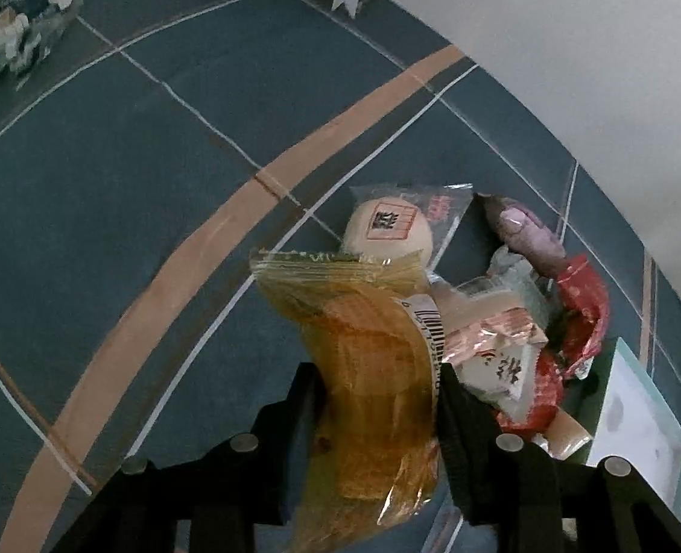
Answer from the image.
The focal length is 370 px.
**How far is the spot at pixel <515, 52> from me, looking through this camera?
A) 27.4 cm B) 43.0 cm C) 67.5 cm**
B) 43.0 cm

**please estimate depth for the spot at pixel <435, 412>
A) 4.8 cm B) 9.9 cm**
B) 9.9 cm

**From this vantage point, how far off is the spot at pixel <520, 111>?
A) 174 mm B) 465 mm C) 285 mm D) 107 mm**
B) 465 mm

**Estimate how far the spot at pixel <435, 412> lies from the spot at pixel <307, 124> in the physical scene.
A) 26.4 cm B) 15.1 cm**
A) 26.4 cm

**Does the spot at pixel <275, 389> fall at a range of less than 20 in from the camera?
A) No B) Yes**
B) Yes

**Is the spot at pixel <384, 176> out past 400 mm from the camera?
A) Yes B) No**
B) No

